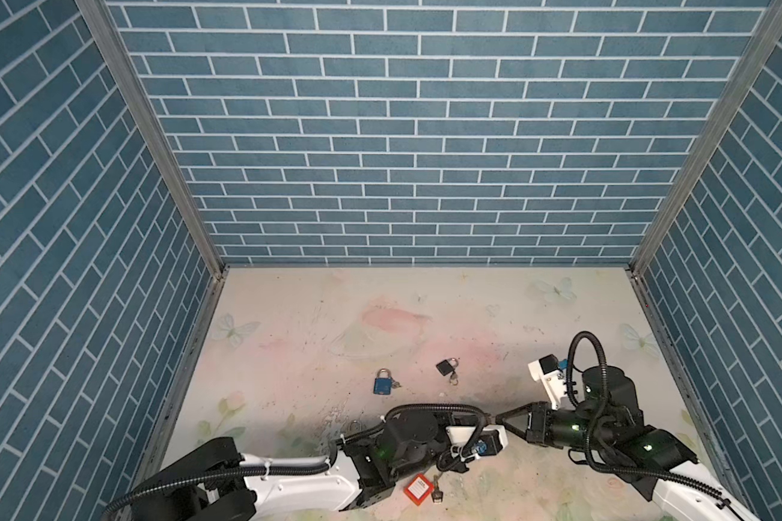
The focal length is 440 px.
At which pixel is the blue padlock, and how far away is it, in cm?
(382, 384), 99.2 cm
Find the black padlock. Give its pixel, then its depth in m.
(445, 367), 1.023 m
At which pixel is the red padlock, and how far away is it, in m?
(419, 489), 0.839 m
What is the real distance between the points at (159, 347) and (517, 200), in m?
0.91
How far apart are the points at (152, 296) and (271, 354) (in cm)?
28.3
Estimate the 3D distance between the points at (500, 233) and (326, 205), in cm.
46.2
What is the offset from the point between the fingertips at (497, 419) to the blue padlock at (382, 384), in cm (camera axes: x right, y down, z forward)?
-21.3, -2.0, 22.8
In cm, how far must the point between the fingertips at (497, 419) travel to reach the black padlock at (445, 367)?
27.4
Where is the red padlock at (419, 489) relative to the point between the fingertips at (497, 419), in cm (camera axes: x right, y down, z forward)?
-13.4, 15.2, 7.5
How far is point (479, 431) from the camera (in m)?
0.62
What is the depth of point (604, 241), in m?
1.22
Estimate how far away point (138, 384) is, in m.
0.92
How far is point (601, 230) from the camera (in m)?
1.19
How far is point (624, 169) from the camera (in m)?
1.05
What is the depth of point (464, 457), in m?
0.63
